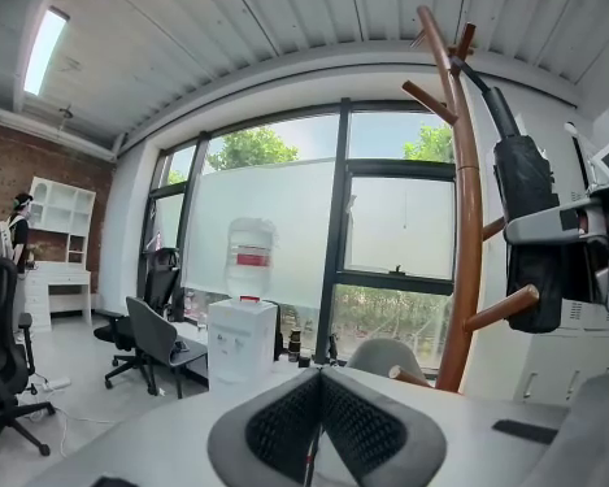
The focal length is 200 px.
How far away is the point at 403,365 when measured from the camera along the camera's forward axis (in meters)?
0.690

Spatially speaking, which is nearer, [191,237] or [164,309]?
[164,309]

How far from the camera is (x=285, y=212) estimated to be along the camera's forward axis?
1614 millimetres

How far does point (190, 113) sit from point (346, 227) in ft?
6.988

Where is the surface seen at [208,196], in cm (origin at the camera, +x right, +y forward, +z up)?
(-100.5, 197.9, 50.9)

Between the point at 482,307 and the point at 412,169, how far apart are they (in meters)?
1.010

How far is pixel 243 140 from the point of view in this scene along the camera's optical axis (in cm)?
195.4

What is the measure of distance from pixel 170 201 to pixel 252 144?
1.261 m

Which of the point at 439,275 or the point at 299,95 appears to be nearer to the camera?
the point at 439,275

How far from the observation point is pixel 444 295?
110.5 cm

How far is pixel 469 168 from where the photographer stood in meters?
0.204

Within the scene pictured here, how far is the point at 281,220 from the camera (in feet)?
5.296

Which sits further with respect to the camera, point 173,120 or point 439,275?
point 173,120

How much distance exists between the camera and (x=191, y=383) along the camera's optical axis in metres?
1.292

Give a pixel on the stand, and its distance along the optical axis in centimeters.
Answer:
[466,203], 20.1 centimeters

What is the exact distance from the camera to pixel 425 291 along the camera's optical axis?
1.143 metres

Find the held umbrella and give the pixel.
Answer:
(525, 203)

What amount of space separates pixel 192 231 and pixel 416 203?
211.2cm

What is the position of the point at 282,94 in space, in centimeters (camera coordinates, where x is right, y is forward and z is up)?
(-20.6, 156.6, 132.8)
